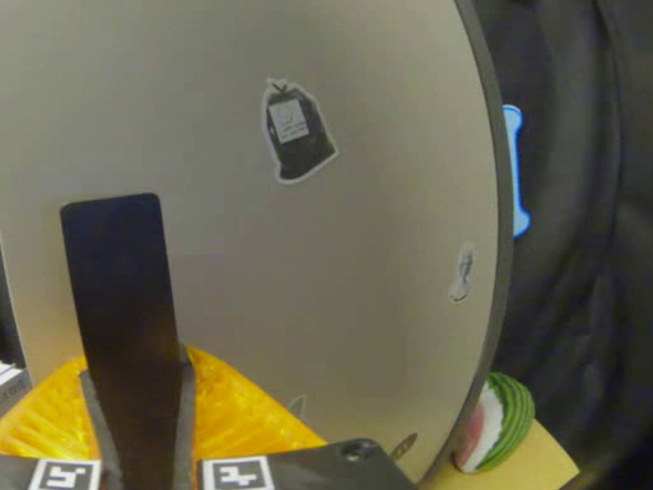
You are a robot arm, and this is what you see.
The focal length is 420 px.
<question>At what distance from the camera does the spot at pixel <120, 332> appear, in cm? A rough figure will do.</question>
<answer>12 cm</answer>
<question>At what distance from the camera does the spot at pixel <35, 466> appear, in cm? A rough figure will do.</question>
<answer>6 cm</answer>
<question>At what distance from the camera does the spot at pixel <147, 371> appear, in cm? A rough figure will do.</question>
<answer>12 cm</answer>
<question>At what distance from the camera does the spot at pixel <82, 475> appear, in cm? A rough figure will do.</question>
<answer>6 cm</answer>
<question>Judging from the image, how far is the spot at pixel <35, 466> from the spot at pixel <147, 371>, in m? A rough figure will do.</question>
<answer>0.06 m</answer>
